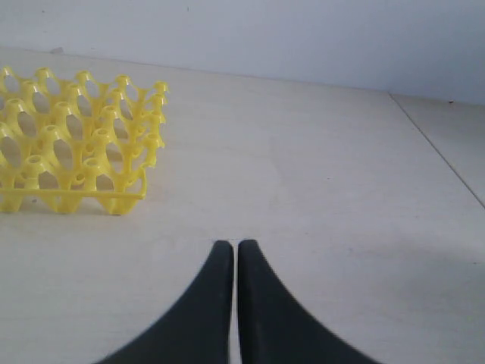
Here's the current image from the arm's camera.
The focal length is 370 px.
<question>How far away does the yellow tray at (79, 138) sit from the point where this was shot?</question>
<answer>43.8 cm</answer>
<question>With respect to the gripper, is the yellow tray located on the left or on the right?</question>
<answer>Left</answer>
